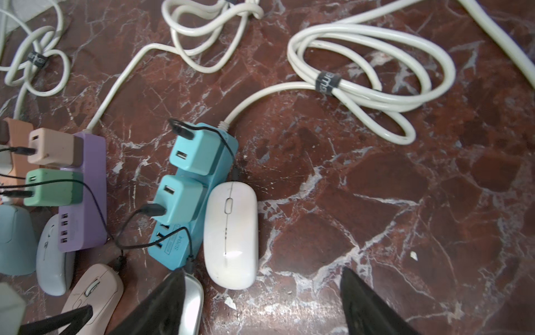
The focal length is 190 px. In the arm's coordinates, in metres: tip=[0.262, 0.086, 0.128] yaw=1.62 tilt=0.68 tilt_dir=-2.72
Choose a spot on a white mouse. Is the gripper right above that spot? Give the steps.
White mouse: at (231, 235)
Going straight down, the gripper lands at: (292, 235)
Offset right in the picture: about -0.058 m
Offset up in the picture: about 0.003 m
Picture right, in the arm's axes = (cos(yaw), sin(yaw)) = (cos(1.62), sin(1.62)) = (-0.049, 0.999)
Picture up, in the arm's axes = (-sin(yaw), cos(yaw)) = (-0.999, -0.049)
Move = offset right * picture right + offset up * picture up = -0.058 * (-0.049, 0.999) + 0.003 * (-0.999, -0.049) = (0.000, -0.058) m
New position = tip + move = (0.262, 0.086) + (0.000, -0.058) = (0.262, 0.028) m
Distance to move = sqrt(0.000^2 + (-0.058)^2) = 0.058 m
Lined up (within 0.02 m)? 0.058 >= 0.02, so no
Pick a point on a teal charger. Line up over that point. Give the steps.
Teal charger: at (179, 197)
Going straight down, the gripper lands at: (292, 235)
Offset right in the picture: about -0.093 m
Offset up in the picture: about 0.038 m
Picture right, in the arm's axes = (cos(yaw), sin(yaw)) = (cos(1.62), sin(1.62)) = (-0.049, 0.999)
Picture up, in the arm's axes = (-sin(yaw), cos(yaw)) = (-0.999, -0.049)
Move = offset right * picture right + offset up * picture up = -0.093 * (-0.049, 0.999) + 0.038 * (-0.999, -0.049) = (-0.033, -0.095) m
New position = tip + move = (0.262, 0.086) + (-0.033, -0.095) = (0.229, -0.009) m
Distance to move = sqrt((-0.033)^2 + (-0.095)^2) = 0.101 m
Lined up before the move (within 0.02 m)? 0.101 >= 0.02, so no
